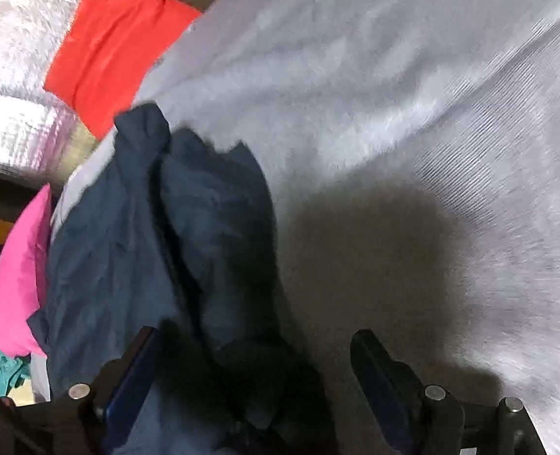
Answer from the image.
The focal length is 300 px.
What's the range from the camera to the surface at (410, 160) in inches? Answer in a sentence.
=> Along the camera's viewing axis, the surface at (410, 160) is 4.8 inches out.
Judge whether the surface at (377, 344) lies more than 8 inches away from the camera.
=> no
Depth to the surface at (296, 74), please. Report lengths in inches. Answer in a sentence.
=> The distance between the lens and the surface at (296, 74) is 7.4 inches.
distance camera the surface at (373, 383)
Report lengths in inches. Answer in a sentence.
=> In camera coordinates, the surface at (373, 383) has a depth of 3.2 inches.
For this image, determine the depth of the surface at (222, 92). Report lengths in inches. Answer in a sentence.
=> The depth of the surface at (222, 92) is 9.7 inches.
